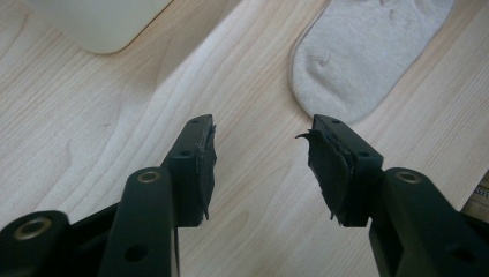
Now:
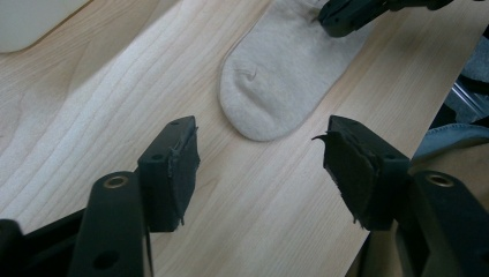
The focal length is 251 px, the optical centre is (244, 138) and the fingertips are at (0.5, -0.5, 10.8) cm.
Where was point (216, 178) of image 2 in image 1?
[289, 162]
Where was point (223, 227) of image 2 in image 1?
[297, 209]
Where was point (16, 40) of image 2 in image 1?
[115, 42]
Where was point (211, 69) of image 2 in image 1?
[282, 57]
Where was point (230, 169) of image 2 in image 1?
[302, 153]
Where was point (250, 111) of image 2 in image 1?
[322, 97]
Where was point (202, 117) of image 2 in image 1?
[274, 104]
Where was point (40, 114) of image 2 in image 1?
[136, 105]
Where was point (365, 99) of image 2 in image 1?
[446, 81]
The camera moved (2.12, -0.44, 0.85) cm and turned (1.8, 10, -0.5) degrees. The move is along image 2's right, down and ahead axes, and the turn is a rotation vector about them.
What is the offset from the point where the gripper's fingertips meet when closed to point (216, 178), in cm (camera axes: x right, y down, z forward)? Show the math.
Same point in image 1: (289, 162)
Lens distortion: small
With the camera's turn undone = (289, 162) rotated by (-1.8, -10, 0.5) degrees = (245, 170)
Disparity in x = 245 - 216 = 29 px
Pixels from centre = 245 - 244 = 1 px
Depth = (focal length * move right - pixels from centre * move ahead) / disparity = (251 * 2.12 - 1 * 0.85) / 29 = (532.12 - 0.85) / 29 = 531.27 / 29 = 18.3 cm
Right of the camera = (x - centre x) * depth / focal length = (216 - 244) * 18.3 / 251 = -2.0 cm
Down from the camera = (y - centre y) * depth / focal length = (178 - 138) * 18.3 / 251 = 2.9 cm
From the fingertips = (right, down, depth) - fingertips = (-2.0, 2.9, 18.3) - (0.5, -0.5, 10.8) = (-2.5, 3.4, 7.5) cm
Between the fingers? no
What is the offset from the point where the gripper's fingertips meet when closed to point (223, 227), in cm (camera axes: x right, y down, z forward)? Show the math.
Same point in image 1: (297, 209)
Lens distortion: small
With the camera's turn undone = (297, 209) rotated by (-1.8, -10, 0.5) degrees = (252, 216)
Disparity in x = 252 - 223 = 29 px
Pixels from centre = 252 - 244 = 8 px
Depth = (focal length * move right - pixels from centre * move ahead) / disparity = (251 * 2.12 - 8 * 0.85) / 29 = (532.12 - 6.8) / 29 = 525.32 / 29 = 18.1 cm
Right of the camera = (x - centre x) * depth / focal length = (223 - 244) * 18.1 / 251 = -1.5 cm
Down from the camera = (y - centre y) * depth / focal length = (227 - 138) * 18.1 / 251 = 6.4 cm
From the fingertips = (right, down, depth) - fingertips = (-1.5, 6.4, 18.1) - (0.5, -0.5, 10.8) = (-2.0, 6.9, 7.3) cm
Between the fingers? no
